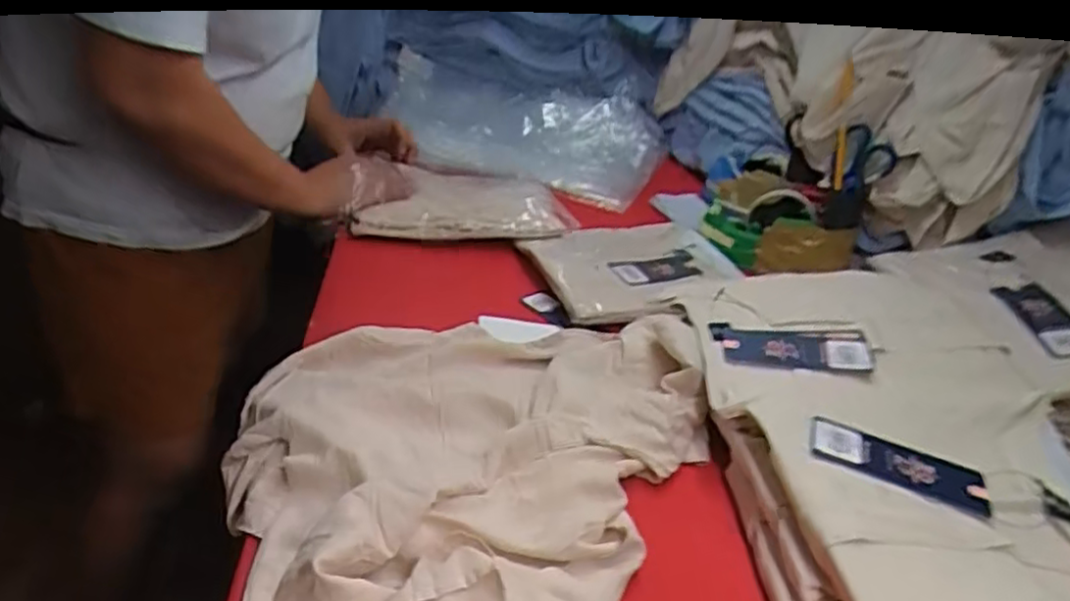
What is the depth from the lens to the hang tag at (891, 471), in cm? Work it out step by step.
Edge pixels: (809, 432), (989, 500)
Actual size across the line of sight ≈ 14.0 cm
Size in pixels = √((989 − 809)² + (500 − 432)²) = 192 px
Focal length ≈ 710 px
Depth = focal length × actual size / size in pixels = 710 × 14.0 / 192 = 51.8 cm
